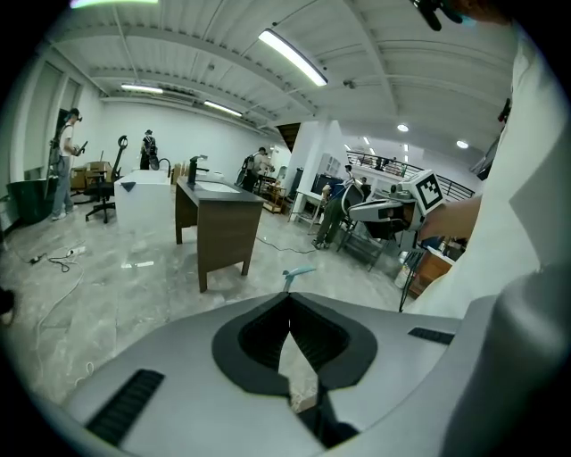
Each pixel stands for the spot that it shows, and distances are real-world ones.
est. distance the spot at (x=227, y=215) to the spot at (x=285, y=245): 131cm
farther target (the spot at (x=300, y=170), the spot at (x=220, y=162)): the spot at (x=220, y=162)
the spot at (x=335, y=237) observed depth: 286cm
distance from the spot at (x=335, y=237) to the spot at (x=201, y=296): 266cm
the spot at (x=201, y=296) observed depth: 85cm
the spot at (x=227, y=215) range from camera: 81cm
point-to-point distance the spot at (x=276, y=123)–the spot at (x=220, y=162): 238cm
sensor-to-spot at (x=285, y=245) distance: 202cm
